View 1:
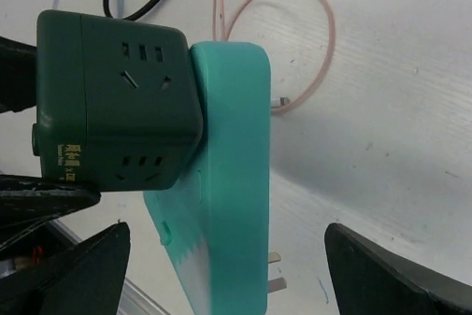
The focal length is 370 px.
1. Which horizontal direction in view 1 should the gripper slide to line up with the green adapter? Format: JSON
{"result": "left"}
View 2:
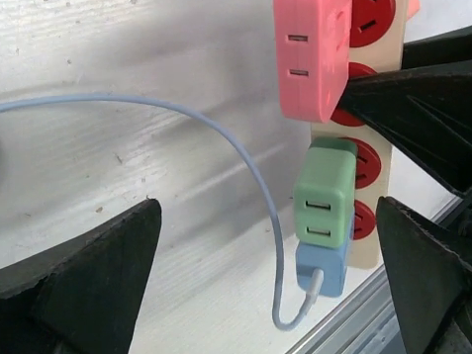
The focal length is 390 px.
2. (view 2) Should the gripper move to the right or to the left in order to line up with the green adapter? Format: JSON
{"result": "right"}
